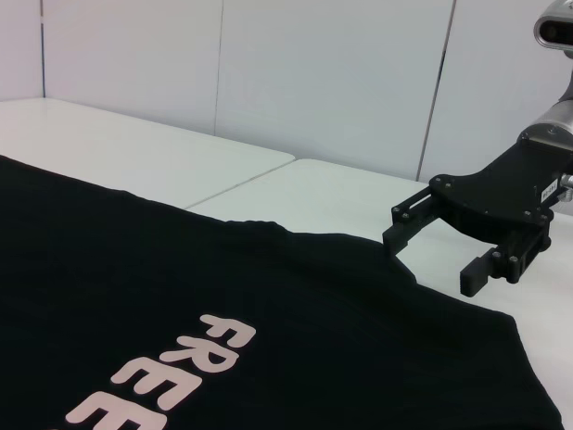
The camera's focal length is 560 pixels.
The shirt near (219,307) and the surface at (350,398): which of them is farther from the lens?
the shirt near (219,307)
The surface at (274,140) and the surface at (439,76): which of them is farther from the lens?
the surface at (274,140)
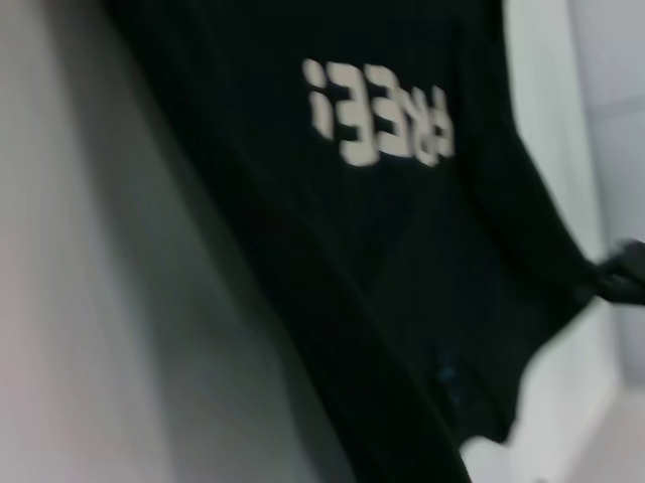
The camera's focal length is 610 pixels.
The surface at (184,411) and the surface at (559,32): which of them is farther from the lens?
the surface at (559,32)
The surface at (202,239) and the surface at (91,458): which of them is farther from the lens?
the surface at (202,239)
